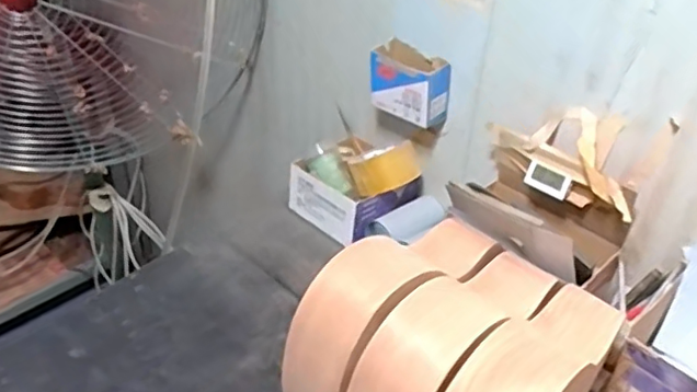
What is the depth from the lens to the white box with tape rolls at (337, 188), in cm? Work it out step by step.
Edges: (289, 191), (422, 191)
Physical size parallel to the image plane ≈ 21.1 cm
Size in the image = 422 − 289 = 133 px
Focal length ≈ 650 px
Distance from the camera = focal length × physical size / size in the image = 650 × 21.1 / 133 = 103.1 cm
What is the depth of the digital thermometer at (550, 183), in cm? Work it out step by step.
Edges: (527, 170), (568, 190)
Physical size parallel to the image plane ≈ 6.0 cm
Size in the image = √((568 − 527)² + (190 − 170)²) = 46 px
Distance from the camera = focal length × physical size / size in the image = 650 × 6.0 / 46 = 84.8 cm
